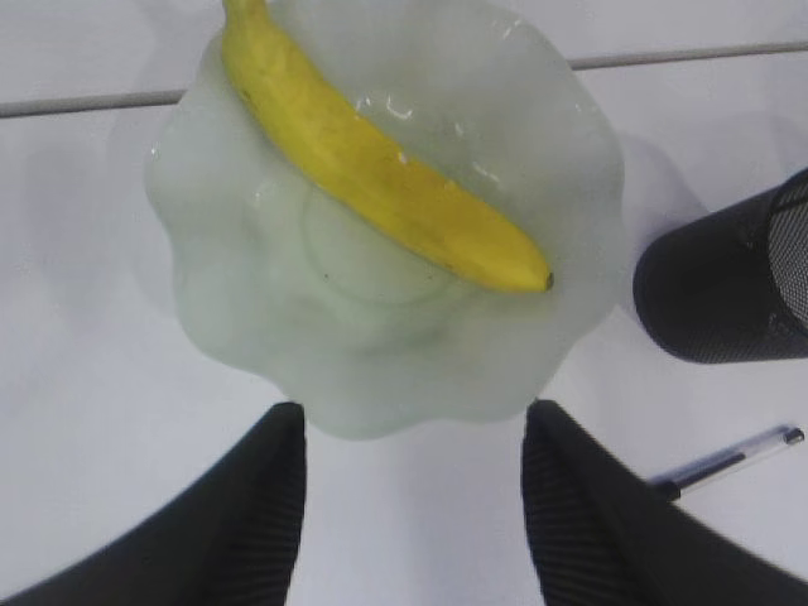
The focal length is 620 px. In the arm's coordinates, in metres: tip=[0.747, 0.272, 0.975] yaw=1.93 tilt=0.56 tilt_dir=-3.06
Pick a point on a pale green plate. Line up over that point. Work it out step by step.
Pale green plate: pixel (254, 317)
Where the gripper would land: (342, 408)
Error right in the picture ~ -0.045 m
Error up in the picture ~ 0.043 m
Picture right, in the arm's axes = (cos(yaw), sin(yaw)) = (cos(1.93), sin(1.93)) = (-0.352, 0.936)
Picture up, in the arm's axes = (-sin(yaw), cos(yaw)) = (-0.936, -0.352)
Move = error right * picture right + error up * picture up = -0.045 * (-0.352, 0.936) + 0.043 * (-0.936, -0.352) = (-0.024, -0.057) m
Goal = tip + move = (0.747, 0.272) + (-0.024, -0.057) = (0.723, 0.215) m
Distance to move = sqrt((-0.024)**2 + (-0.057)**2) = 0.062 m
Lined up already (within 0.02 m)? 0.062 >= 0.02, so no
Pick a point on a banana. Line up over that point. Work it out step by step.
Banana: pixel (380, 177)
Where the gripper would land: (342, 408)
Error right in the picture ~ 0.013 m
Error up in the picture ~ 0.111 m
Picture right, in the arm's axes = (cos(yaw), sin(yaw)) = (cos(1.93), sin(1.93)) = (-0.352, 0.936)
Picture up, in the arm's axes = (-sin(yaw), cos(yaw)) = (-0.936, -0.352)
Move = error right * picture right + error up * picture up = 0.013 * (-0.352, 0.936) + 0.111 * (-0.936, -0.352) = (-0.108, -0.027) m
Goal = tip + move = (0.747, 0.272) + (-0.108, -0.027) = (0.639, 0.245) m
Distance to move = sqrt((-0.108)**2 + (-0.027)**2) = 0.111 m
Lined up already (within 0.02 m)? 0.111 >= 0.02, so no
